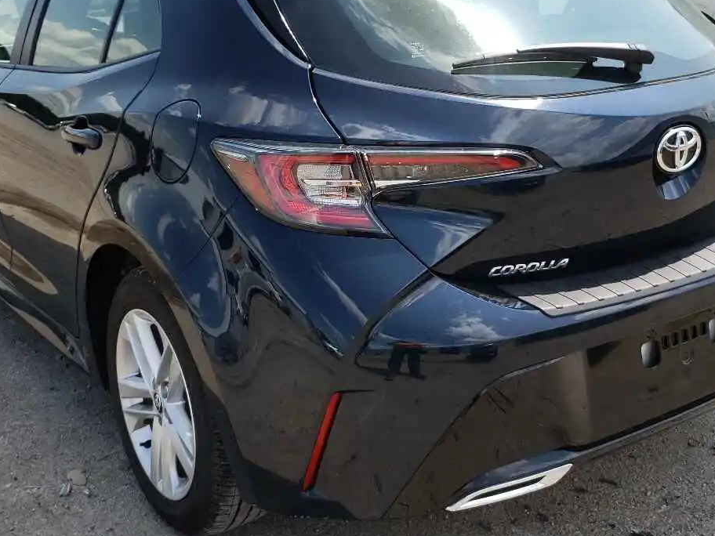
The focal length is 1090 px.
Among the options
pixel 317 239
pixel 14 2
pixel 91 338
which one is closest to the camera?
pixel 317 239

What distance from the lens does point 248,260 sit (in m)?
2.46

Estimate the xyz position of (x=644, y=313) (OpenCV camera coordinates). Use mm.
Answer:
(648, 101, 2483)

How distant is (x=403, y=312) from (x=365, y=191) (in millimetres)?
277

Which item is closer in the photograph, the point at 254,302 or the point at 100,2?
the point at 254,302

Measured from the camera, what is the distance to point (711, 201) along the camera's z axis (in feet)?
9.00

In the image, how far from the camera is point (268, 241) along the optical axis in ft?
7.93

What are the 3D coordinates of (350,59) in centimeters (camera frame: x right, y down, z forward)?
(-2, -49, 253)

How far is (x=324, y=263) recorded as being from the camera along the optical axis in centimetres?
235

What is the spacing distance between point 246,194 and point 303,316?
1.06ft

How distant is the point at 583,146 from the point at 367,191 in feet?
1.67

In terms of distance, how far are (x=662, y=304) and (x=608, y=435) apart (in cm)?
33

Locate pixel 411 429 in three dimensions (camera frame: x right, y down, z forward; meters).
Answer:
(0.12, 0.35, 2.38)

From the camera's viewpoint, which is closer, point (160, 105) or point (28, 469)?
point (160, 105)

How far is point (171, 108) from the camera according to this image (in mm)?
2769

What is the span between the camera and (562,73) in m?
2.61

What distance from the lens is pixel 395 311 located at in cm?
232

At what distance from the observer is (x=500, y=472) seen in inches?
97.1

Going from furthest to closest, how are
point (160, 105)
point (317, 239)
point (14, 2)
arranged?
point (14, 2) > point (160, 105) > point (317, 239)

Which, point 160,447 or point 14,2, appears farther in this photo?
point 14,2

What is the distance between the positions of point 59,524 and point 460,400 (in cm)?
144

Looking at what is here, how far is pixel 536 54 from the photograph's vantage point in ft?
8.66

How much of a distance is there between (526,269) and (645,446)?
1241 mm
